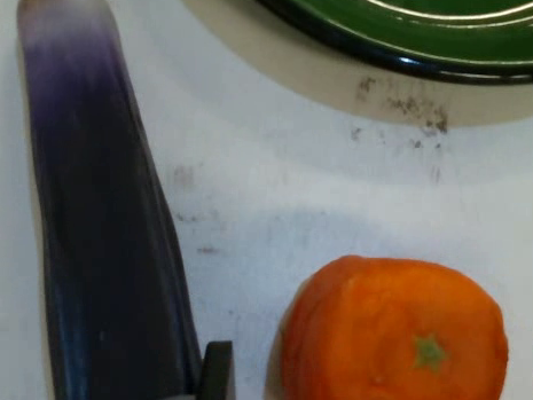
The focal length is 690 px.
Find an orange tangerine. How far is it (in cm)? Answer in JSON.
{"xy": [394, 360], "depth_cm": 17.8}
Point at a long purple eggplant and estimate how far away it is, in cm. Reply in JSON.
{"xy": [102, 263], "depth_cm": 18.2}
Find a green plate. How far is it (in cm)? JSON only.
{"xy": [441, 21], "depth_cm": 24.6}
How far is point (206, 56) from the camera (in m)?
0.24
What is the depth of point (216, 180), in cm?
23.3
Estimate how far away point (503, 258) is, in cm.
23.6
